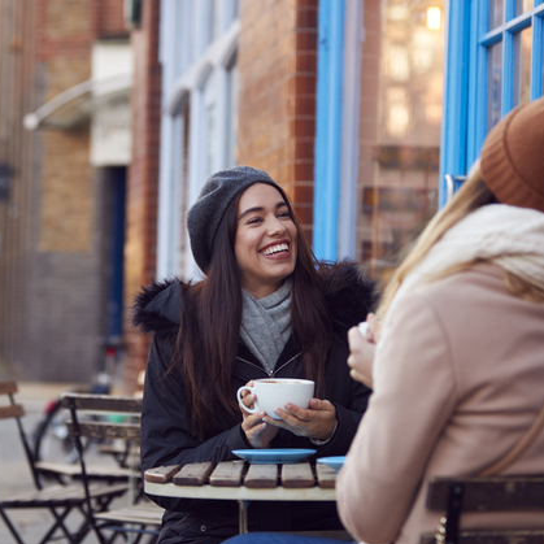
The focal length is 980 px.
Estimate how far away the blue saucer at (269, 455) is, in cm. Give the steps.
Opposite edges: (232, 452), (316, 451)
Actual size ≈ 22.6 cm
Size in the image = √((316 − 232)² + (452 − 451)²) = 84 px
Depth = focal length × actual size / size in the image = 980 × 22.6 / 84 = 263.7 cm
